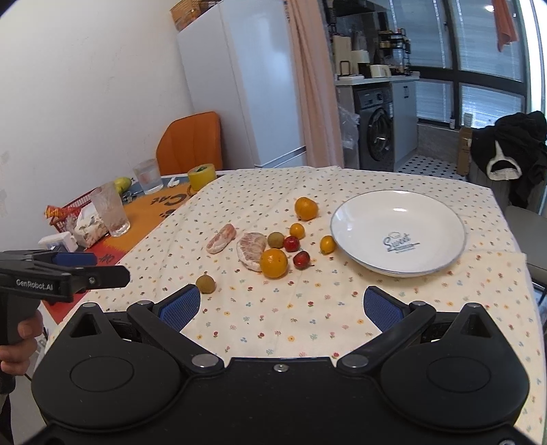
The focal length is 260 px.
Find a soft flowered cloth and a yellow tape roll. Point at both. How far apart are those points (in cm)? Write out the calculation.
Soft flowered cloth: at (308, 313), depth ≈ 29.6 cm
Yellow tape roll: at (200, 175), depth ≈ 67.5 cm
Offset across the image ≈ 35.5 cm
Depth offset = 67.5 - 29.6 = 37.9 cm
Distance = √(offset across the image² + depth offset²) = √(35.5² + 37.9²) = 51.9 cm
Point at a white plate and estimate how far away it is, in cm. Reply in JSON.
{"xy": [394, 232], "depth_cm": 38.3}
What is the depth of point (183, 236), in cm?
47.5
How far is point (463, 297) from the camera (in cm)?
25.3
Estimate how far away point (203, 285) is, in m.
0.345
